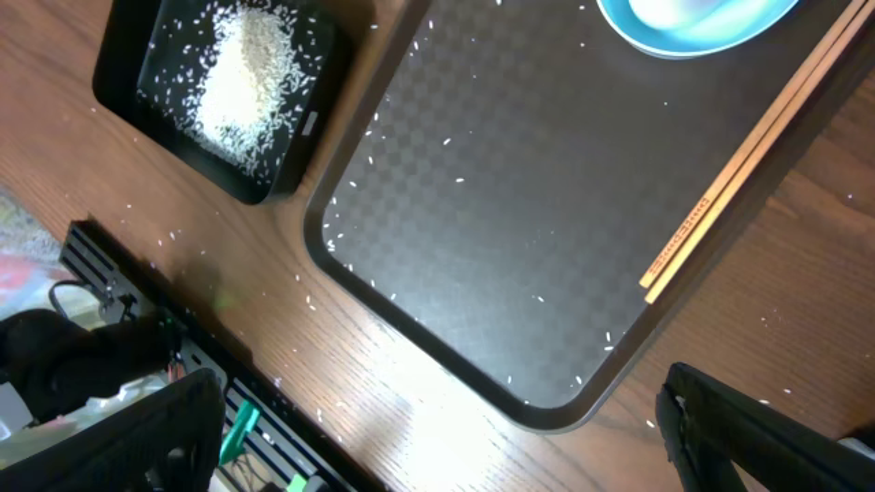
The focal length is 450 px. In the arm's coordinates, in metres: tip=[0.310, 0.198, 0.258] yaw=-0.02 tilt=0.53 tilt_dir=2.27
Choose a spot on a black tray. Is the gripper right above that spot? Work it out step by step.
Black tray: at (588, 134)
Going straight down, the gripper lands at: (558, 276)
Error right in the picture ≈ 0.020 m
Error up in the picture ≈ 0.107 m
Picture right, in the arm's axes = (cos(yaw), sin(yaw)) = (cos(-0.02), sin(-0.02)) = (1.000, -0.020)
Picture up, in the arm's axes = (-sin(yaw), cos(yaw)) = (0.020, 1.000)
Move = error right × picture right + error up × picture up = 0.020 × (1.000, -0.020) + 0.107 × (0.020, 1.000) = (0.022, 0.107) m
Target = tip + move = (0.310, 0.198) + (0.022, 0.107) = (0.332, 0.305) m
Distance to move = √(0.022² + 0.107²) = 0.109 m
Lined up (within 0.02 m)? 0.109 ≥ 0.02, so no
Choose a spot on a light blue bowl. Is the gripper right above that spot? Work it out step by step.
Light blue bowl: at (708, 33)
Going straight down, the gripper lands at: (558, 276)
Error right in the picture ≈ 0.092 m
Error up in the picture ≈ 0.160 m
Picture right, in the arm's axes = (cos(yaw), sin(yaw)) = (cos(-0.02), sin(-0.02)) = (1.000, -0.020)
Picture up, in the arm's axes = (-sin(yaw), cos(yaw)) = (0.020, 1.000)
Move = error right × picture right + error up × picture up = 0.092 × (1.000, -0.020) + 0.160 × (0.020, 1.000) = (0.095, 0.158) m
Target = tip + move = (0.310, 0.198) + (0.095, 0.158) = (0.405, 0.356) m
Distance to move = √(0.095² + 0.158²) = 0.184 m
Lined up (within 0.02 m)? 0.184 ≥ 0.02, so no
